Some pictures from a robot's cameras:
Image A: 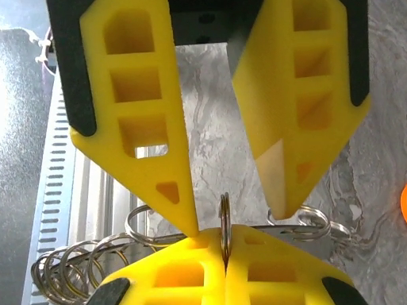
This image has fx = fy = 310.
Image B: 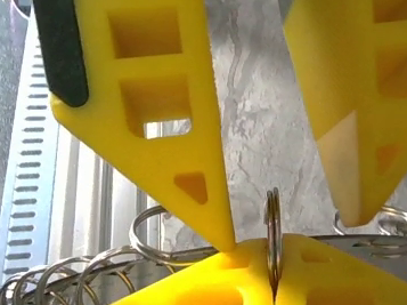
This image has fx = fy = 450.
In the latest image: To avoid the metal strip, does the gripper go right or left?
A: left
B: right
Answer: B
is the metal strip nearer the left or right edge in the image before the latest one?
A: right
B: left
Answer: B
